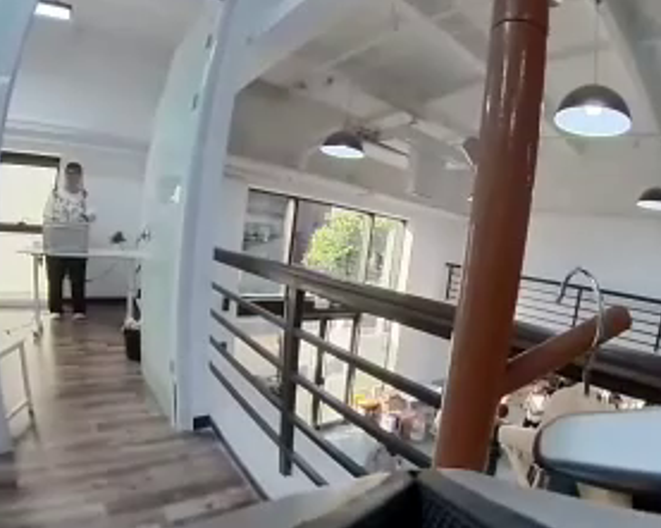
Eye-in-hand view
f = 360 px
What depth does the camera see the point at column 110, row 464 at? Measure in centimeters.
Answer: 157.8cm from the camera.
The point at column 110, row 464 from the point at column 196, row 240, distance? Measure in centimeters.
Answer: Straight line: 122.1cm.
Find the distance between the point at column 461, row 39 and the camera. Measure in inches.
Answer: It's about 131.9in away.
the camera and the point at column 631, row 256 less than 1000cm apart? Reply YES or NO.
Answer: YES
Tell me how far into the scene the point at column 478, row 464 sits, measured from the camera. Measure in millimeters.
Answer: Estimated at 181mm.
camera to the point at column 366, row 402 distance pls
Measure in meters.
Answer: About 7.082m.
